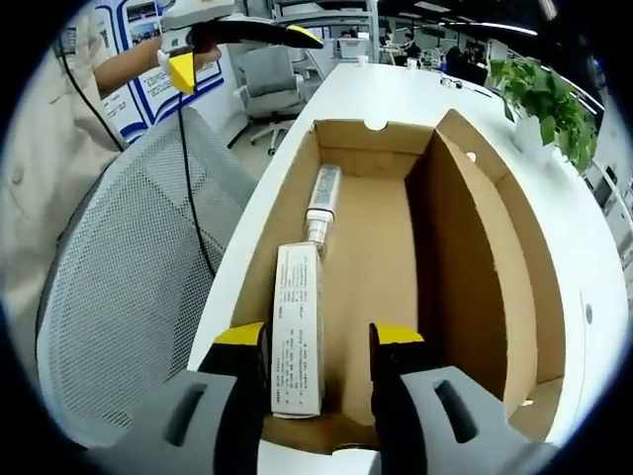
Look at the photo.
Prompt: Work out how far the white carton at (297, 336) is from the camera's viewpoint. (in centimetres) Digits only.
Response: 10.2

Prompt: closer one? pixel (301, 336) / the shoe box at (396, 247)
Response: pixel (301, 336)

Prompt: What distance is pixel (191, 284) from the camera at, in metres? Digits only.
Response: 0.238

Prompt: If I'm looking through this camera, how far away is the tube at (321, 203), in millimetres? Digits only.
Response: 220

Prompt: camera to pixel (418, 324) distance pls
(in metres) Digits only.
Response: 0.160

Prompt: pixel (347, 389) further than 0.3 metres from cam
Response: no

